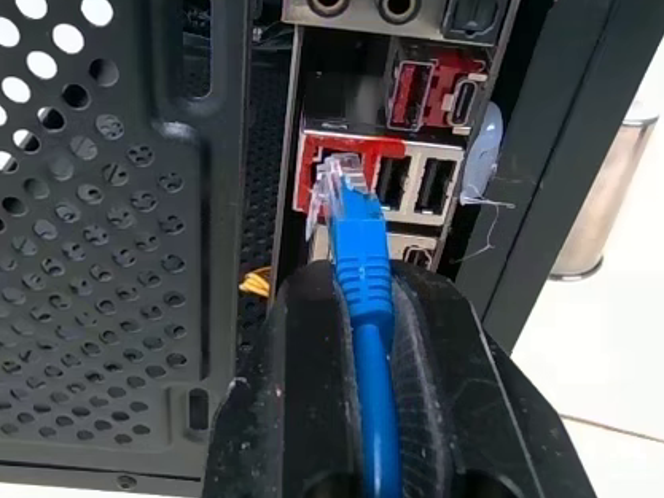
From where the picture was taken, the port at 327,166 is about 5.0 in away.
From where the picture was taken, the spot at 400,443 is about 2.8 in away.
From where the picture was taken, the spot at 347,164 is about 4.9 in away.
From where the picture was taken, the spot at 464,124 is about 4.8 in away.
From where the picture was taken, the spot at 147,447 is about 7.3 in away.
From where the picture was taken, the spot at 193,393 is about 6.9 in away.
